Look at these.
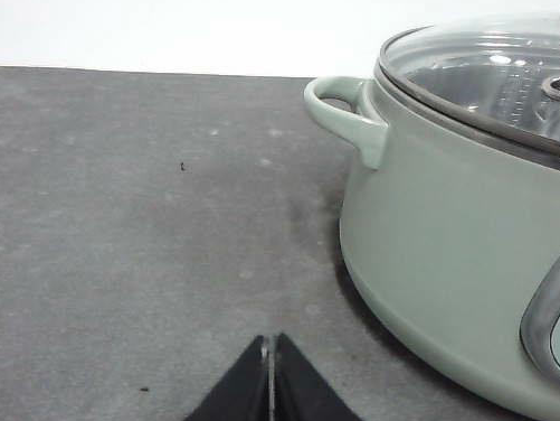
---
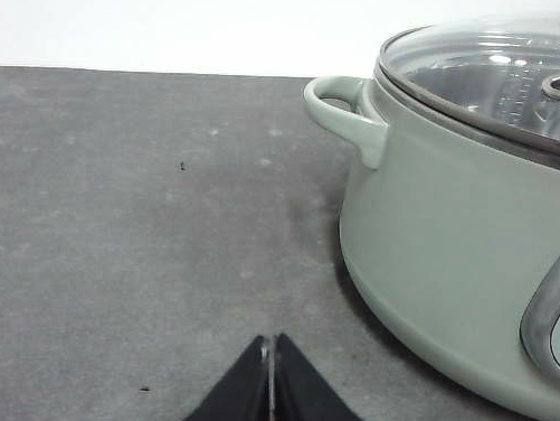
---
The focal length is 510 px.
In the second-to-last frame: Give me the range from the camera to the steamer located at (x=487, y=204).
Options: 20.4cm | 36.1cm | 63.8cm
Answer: 20.4cm
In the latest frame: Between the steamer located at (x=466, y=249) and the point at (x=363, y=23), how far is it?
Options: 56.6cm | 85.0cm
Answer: 56.6cm
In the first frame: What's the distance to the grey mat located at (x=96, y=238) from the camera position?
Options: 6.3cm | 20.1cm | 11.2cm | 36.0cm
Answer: 36.0cm
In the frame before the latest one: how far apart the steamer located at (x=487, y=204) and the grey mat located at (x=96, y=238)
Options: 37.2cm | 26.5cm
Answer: 26.5cm
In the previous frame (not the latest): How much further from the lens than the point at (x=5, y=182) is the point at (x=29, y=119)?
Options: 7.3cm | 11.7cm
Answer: 11.7cm
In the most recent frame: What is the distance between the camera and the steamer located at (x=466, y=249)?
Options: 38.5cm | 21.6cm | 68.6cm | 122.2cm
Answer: 21.6cm
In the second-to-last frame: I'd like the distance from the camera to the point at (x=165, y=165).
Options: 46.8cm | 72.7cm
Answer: 46.8cm
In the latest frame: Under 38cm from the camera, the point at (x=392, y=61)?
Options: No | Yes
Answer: Yes
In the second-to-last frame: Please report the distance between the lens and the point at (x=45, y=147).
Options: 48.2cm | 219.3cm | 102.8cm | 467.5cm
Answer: 48.2cm
